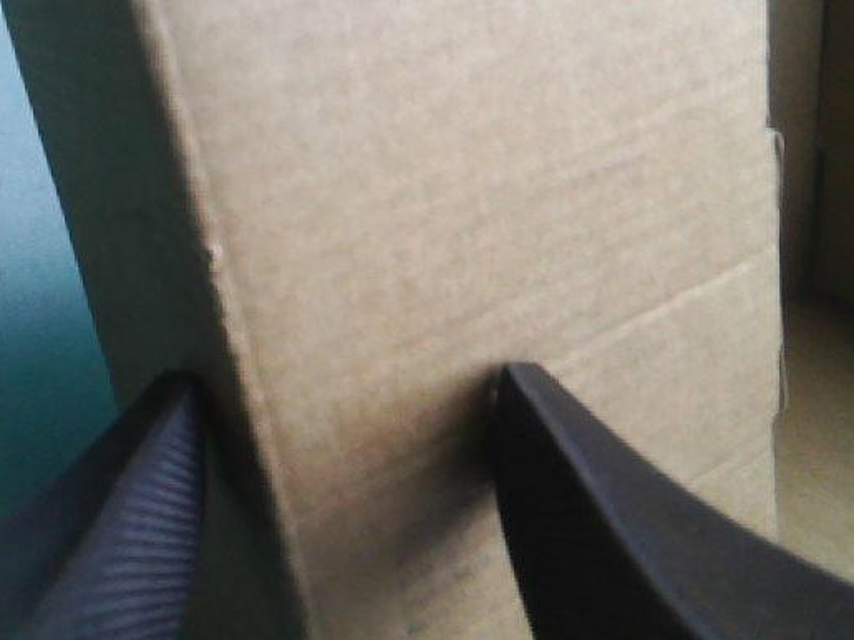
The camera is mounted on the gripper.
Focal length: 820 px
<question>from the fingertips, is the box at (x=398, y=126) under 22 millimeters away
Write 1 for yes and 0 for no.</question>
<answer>0</answer>
